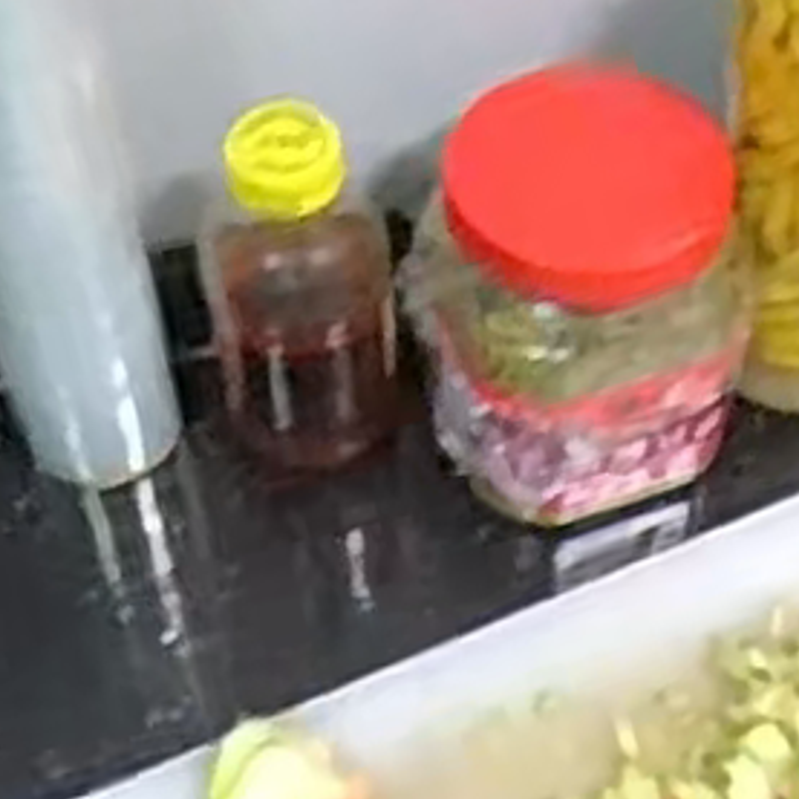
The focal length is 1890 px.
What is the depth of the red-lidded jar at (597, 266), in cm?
67.9
